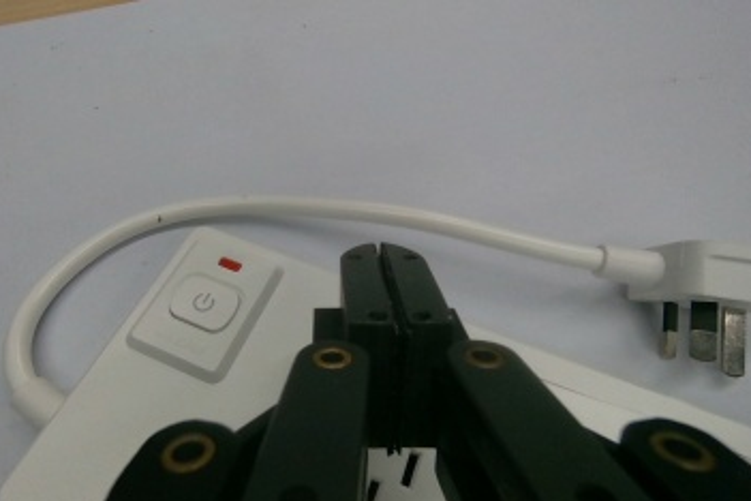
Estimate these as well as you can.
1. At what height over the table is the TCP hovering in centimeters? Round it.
about 4 cm
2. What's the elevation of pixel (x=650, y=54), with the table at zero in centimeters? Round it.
about 0 cm
